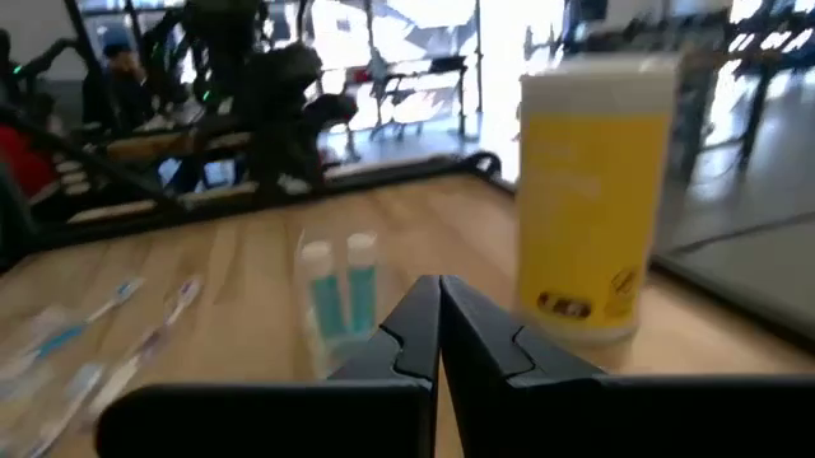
Only counting the approach direction, the white cap near column 315, row 253 is forward of the fingertip plane by 196 millimetres.
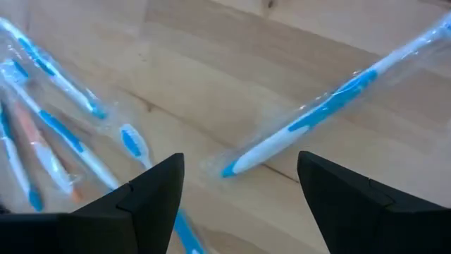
Only counting the approach direction, the blue-and-white toothbrush near column 30, row 190 is forward of the fingertip plane by 109 millimetres.
